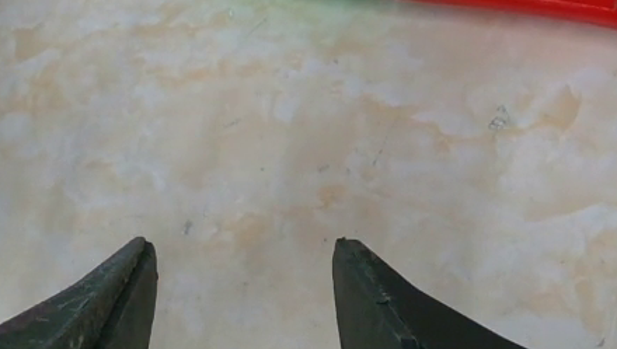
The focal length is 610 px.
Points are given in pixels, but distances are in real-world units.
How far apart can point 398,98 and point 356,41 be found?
4.1 centimetres

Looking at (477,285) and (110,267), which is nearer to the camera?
(110,267)

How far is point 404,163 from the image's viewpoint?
298mm

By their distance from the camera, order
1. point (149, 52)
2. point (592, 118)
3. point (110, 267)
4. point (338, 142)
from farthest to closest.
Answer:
point (149, 52), point (338, 142), point (592, 118), point (110, 267)

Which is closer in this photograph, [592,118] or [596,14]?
[596,14]

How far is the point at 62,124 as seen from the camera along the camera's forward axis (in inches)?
15.33

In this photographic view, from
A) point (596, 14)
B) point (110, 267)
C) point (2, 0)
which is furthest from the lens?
point (2, 0)

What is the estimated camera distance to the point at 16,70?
41.8cm

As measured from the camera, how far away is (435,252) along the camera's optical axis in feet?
0.93

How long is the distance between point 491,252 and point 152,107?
0.21 m

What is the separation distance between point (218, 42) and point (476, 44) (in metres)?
0.15

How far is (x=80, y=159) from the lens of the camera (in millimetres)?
377

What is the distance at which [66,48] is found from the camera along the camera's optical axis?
0.40 metres

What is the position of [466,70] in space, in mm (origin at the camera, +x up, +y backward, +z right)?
(50, -296, 75)

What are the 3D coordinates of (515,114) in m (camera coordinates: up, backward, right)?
(0.028, -0.283, 0.094)

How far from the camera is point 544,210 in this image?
270mm

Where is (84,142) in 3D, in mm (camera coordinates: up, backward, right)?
(21, -378, -144)

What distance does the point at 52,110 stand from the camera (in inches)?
15.57

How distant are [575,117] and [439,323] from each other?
21.1 centimetres

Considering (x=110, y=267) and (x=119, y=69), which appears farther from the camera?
(x=119, y=69)

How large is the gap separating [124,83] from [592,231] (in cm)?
27.4

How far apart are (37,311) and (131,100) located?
0.29 m

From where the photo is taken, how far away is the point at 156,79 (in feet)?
1.20
